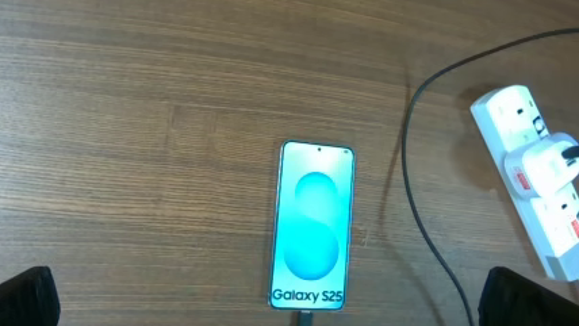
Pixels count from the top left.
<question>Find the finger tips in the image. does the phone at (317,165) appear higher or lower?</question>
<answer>In the image, the phone at (317,165) appears higher than the finger tips.</answer>
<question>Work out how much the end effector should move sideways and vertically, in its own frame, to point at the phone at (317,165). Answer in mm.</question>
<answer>It's 39 mm right and 128 mm down in the gripper's frame.</answer>
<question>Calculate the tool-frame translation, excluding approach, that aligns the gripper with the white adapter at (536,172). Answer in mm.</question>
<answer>Shift 244 mm right and 138 mm down.</answer>
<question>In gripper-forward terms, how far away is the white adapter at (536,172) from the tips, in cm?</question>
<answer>Close to 27.9 cm.</answer>
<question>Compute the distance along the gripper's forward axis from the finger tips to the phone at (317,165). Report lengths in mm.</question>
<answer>That'd be 275 mm.</answer>
